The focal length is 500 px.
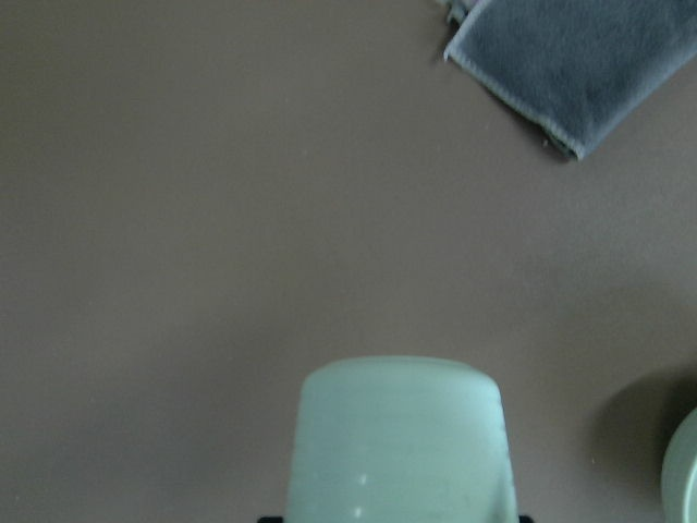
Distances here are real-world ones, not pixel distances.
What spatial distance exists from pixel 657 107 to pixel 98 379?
0.38 meters

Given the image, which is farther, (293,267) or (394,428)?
(293,267)

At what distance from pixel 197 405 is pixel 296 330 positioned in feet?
0.25

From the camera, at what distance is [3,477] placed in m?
0.31

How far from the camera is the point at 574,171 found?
31.0cm

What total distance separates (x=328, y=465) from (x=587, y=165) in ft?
0.90

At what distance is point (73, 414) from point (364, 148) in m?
0.24

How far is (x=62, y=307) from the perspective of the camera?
0.31 m

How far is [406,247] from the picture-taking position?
31.1 cm

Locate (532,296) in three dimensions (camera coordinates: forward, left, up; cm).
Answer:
(31.1, -11.2, -2.3)

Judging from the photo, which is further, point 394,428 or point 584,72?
point 584,72

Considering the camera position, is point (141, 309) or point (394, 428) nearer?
point (394, 428)

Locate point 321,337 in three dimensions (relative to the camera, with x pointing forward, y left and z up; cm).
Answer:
(31.1, 1.7, -4.8)

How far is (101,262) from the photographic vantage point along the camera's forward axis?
31.1cm

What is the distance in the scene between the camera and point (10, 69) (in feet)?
1.02

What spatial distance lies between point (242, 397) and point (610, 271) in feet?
0.79

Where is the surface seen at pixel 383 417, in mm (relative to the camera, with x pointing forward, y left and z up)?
(102, -7, -32)

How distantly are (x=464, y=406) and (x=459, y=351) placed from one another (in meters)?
0.21

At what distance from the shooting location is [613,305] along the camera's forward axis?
311mm

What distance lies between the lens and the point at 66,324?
0.31 metres

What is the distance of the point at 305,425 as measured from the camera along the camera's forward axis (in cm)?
11.5
